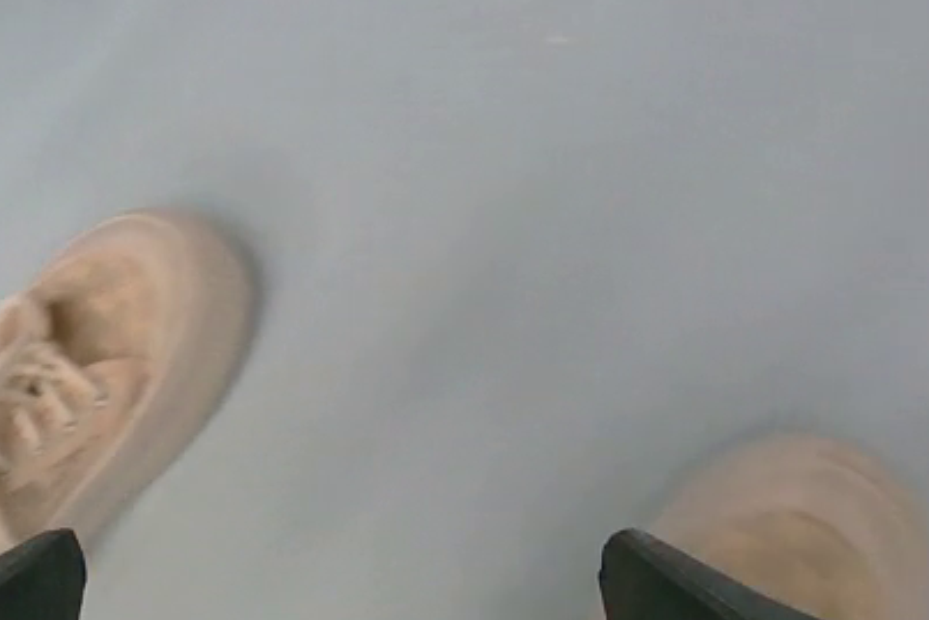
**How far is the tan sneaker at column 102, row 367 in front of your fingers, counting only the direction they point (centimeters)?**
17.6 centimeters.

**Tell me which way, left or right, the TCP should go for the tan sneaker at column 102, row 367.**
Left.

